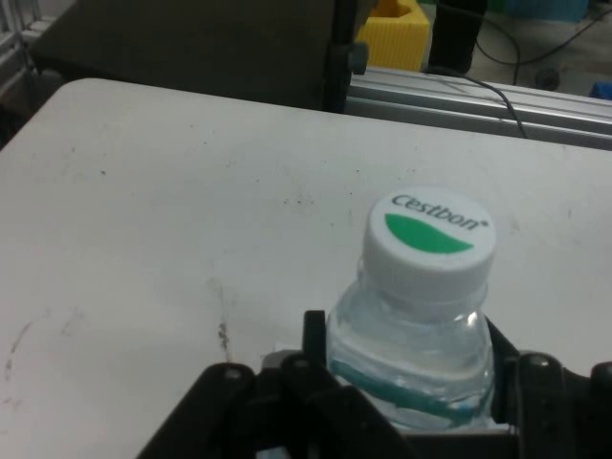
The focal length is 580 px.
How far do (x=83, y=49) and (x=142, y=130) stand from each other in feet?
0.681

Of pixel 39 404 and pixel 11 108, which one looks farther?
pixel 11 108

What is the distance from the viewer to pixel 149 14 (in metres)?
0.675

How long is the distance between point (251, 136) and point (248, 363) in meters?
0.228

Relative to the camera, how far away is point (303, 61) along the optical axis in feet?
2.056

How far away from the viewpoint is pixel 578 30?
8.633ft

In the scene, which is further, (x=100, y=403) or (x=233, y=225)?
(x=233, y=225)

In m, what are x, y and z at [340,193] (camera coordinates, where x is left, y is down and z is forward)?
(-0.026, -0.027, 0.445)

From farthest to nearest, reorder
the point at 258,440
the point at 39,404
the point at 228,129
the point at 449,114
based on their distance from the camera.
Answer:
the point at 449,114
the point at 228,129
the point at 39,404
the point at 258,440

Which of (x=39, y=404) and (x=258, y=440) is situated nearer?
(x=258, y=440)

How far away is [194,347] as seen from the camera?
1.095 ft

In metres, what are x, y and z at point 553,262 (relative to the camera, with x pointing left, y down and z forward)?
(-0.172, 0.024, 0.407)

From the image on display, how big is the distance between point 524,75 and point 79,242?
7.288 ft

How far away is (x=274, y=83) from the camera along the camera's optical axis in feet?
1.978

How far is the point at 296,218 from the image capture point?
16.58 inches

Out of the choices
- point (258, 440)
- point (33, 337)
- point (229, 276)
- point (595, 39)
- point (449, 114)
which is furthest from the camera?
point (595, 39)

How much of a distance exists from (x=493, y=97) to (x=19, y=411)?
600mm

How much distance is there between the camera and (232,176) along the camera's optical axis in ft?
1.483

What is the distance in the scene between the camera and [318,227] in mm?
416

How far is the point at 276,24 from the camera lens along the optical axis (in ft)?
2.221

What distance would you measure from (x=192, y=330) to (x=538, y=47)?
8.273 feet

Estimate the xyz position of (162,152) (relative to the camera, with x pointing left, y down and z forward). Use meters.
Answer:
(0.117, -0.062, 0.468)

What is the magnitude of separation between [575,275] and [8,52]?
66.1 centimetres
